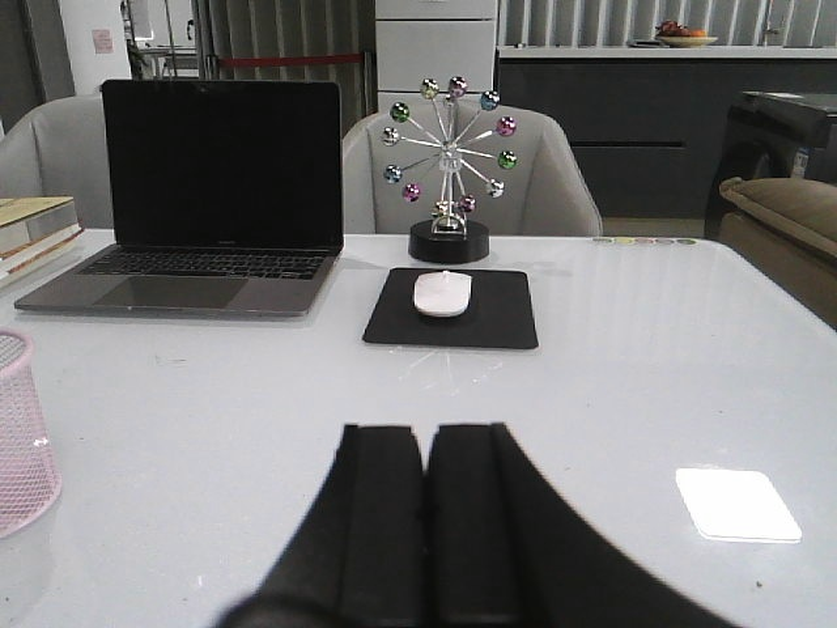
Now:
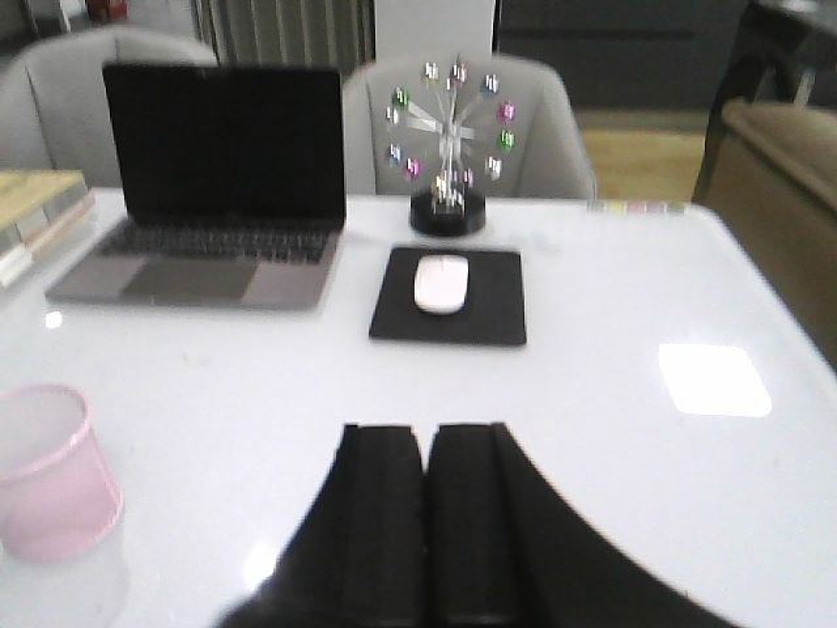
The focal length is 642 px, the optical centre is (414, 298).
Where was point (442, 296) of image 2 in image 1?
[444, 303]
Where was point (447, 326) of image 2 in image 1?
[449, 331]
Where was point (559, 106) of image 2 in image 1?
[559, 148]
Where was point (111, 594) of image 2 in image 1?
[33, 583]
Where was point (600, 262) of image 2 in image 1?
[612, 282]
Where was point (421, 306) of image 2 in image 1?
[421, 311]
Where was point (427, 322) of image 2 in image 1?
[427, 327]
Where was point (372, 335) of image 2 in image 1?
[367, 339]
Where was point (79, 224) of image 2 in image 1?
[63, 250]
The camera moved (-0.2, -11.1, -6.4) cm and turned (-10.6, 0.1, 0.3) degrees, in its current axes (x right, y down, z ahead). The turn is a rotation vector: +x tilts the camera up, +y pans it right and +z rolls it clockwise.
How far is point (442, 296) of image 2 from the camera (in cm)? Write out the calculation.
In image 1: (444, 303)
Lens distortion: small
Corrected for the turn = (444, 303) rotated by (10.6, -0.1, -0.3) degrees = (443, 183)
Disparity in y = 183 - 296 = -113 px
Pixels from centre = 183 - 298 = -115 px
Depth = (focal length * move down - pixels from centre * move ahead) / disparity = (642 * (-11.1) - (-115) * (-6.4)) / (-113) = (-7126.2 - 736) / (-113) = -7862.2 / (-113) = 69.6 cm
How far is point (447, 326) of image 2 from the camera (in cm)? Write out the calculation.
In image 1: (449, 331)
Lens distortion: small
Corrected for the turn = (449, 331) rotated by (10.6, -0.1, -0.3) degrees = (448, 212)
Disparity in y = 212 - 326 = -114 px
Pixels from centre = 212 - 298 = -86 px
Depth = (focal length * move down - pixels from centre * move ahead) / disparity = (642 * (-11.1) - (-86) * (-6.4)) / (-114) = (-7126.2 - 550.4) / (-114) = -7676.6 / (-114) = 67.3 cm
